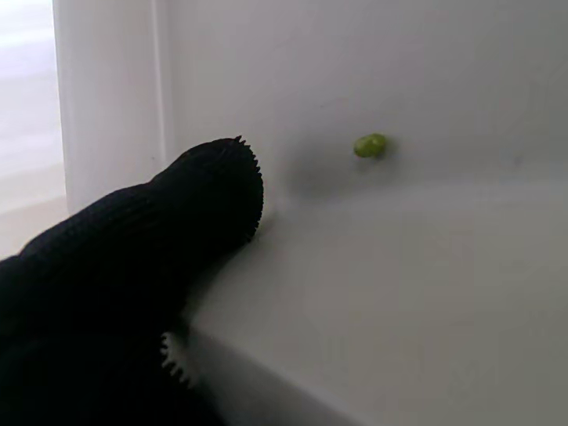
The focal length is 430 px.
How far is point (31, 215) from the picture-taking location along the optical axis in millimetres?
213

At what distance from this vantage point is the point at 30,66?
221mm

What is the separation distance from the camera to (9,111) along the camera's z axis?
213mm

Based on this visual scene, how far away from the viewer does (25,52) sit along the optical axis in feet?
0.722

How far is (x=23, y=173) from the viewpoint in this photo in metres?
0.213

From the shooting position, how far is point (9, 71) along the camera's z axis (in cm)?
21.5
